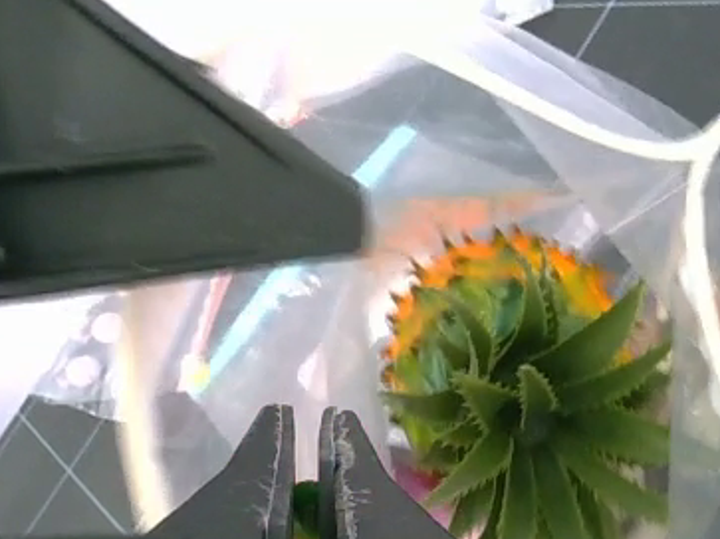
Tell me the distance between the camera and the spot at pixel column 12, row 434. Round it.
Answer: 24 inches.
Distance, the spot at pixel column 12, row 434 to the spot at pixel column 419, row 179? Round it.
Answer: 16 inches.
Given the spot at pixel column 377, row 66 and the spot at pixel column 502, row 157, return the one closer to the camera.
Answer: The spot at pixel column 502, row 157.
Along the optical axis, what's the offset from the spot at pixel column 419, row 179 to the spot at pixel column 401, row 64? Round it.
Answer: 3 inches.
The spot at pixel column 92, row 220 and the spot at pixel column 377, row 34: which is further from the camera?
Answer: The spot at pixel column 377, row 34.
